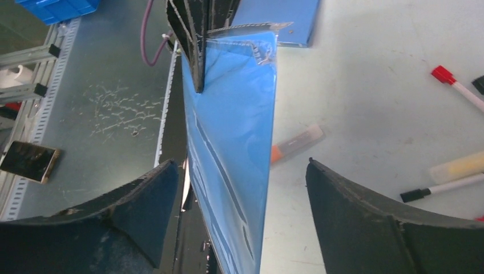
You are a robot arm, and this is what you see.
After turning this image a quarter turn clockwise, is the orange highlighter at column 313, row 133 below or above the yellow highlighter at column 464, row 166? above
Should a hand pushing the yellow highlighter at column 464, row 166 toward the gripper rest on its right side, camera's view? yes
